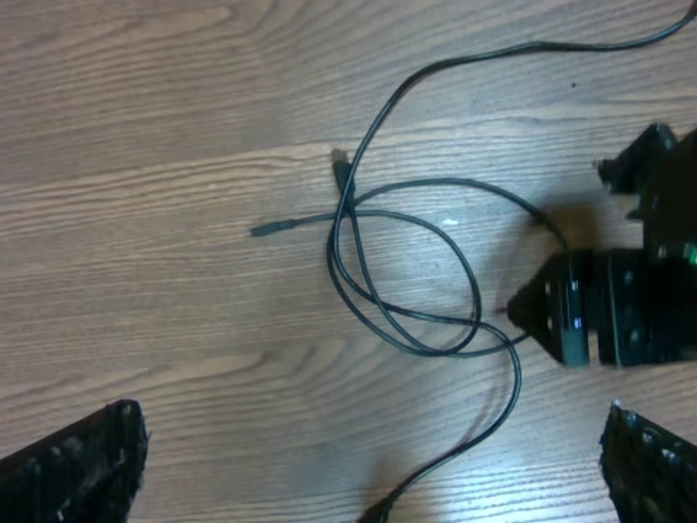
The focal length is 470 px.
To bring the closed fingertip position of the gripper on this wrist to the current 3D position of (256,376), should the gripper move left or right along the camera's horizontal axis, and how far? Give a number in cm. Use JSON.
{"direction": "left", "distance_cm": 8.0}

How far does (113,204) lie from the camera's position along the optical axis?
0.399m

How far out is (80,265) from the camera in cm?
40.1

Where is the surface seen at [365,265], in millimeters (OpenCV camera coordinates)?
(14, 3, 380)

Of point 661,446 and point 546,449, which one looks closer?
point 661,446

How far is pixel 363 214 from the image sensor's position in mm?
380

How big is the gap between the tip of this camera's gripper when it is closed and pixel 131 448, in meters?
0.047

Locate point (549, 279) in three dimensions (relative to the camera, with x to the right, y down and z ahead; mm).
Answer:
(120, 11, 273)

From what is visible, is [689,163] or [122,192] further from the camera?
[122,192]

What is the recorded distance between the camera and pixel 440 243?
376 millimetres

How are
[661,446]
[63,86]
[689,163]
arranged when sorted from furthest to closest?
[63,86] > [689,163] > [661,446]

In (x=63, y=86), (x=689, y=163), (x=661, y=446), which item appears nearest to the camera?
(x=661, y=446)

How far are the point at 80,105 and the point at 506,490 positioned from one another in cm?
46.8

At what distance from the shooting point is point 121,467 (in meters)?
0.089

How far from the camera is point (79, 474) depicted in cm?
7.7

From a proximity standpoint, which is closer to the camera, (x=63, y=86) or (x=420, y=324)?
(x=420, y=324)

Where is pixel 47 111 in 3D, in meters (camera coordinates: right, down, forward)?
(-0.248, -0.124, 0.406)

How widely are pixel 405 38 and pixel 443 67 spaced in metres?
0.039

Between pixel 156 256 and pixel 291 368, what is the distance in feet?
0.469

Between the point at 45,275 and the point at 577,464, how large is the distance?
0.459 metres

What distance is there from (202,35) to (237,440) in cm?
33.3

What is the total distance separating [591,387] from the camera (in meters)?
0.364

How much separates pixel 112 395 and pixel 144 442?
34.2cm

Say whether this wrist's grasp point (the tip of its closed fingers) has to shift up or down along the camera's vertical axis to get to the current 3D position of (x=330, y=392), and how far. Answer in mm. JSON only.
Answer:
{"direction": "down", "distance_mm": 72}

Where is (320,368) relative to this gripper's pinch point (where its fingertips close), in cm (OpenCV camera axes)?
(-2.8, 5.2, 28.8)

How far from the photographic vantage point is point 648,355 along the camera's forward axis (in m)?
0.238

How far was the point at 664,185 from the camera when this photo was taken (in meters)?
0.174
